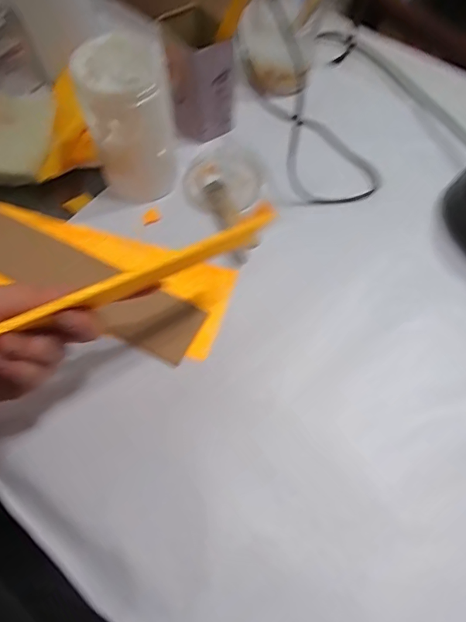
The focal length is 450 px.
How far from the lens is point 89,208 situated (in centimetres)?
49.6

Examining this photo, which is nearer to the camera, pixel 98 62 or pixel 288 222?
pixel 98 62

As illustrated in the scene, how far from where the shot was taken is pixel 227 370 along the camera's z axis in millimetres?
414

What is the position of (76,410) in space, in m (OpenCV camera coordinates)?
(-0.140, 0.089, 0.399)

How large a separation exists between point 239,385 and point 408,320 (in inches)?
7.16

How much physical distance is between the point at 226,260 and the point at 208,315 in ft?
0.205

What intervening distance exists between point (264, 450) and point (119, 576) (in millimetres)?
147

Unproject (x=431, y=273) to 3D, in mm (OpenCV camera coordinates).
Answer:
(204, -38, 460)

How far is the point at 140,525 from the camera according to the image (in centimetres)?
36.0

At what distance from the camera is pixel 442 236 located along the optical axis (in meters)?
0.471

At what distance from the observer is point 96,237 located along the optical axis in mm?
475

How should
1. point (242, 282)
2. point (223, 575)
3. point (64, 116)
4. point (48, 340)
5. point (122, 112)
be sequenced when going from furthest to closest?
point (64, 116), point (242, 282), point (122, 112), point (223, 575), point (48, 340)

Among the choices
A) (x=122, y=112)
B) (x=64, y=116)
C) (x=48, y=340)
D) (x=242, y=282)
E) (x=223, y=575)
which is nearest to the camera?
(x=48, y=340)

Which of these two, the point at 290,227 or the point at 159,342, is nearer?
the point at 159,342

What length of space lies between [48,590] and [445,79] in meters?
0.719

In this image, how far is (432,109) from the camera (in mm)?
556

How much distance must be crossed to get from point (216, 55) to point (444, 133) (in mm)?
286

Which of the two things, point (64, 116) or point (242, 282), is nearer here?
point (242, 282)

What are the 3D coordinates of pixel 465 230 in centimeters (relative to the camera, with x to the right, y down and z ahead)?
(24.1, -8.3, 46.2)

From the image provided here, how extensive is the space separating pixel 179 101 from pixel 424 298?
13.57 inches

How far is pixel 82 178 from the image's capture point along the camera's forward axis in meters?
0.531

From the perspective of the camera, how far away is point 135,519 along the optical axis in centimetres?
36.1

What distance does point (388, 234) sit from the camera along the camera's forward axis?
478mm
